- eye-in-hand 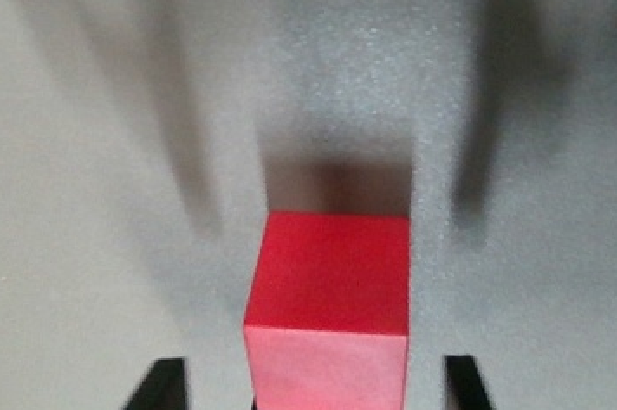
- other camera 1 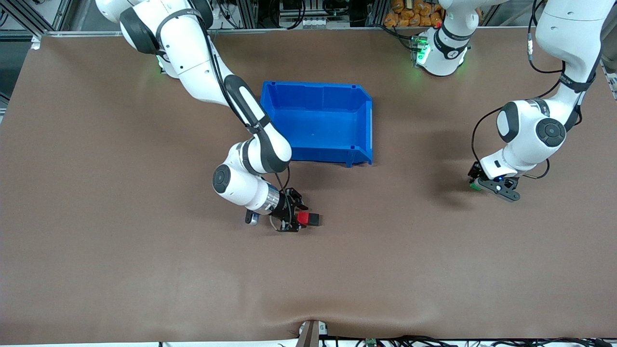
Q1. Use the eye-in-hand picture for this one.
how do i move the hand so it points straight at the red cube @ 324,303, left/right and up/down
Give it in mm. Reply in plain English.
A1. The planar move that aligns the end effector with the red cube @ 324,303 is 3mm to the right and 26mm up.

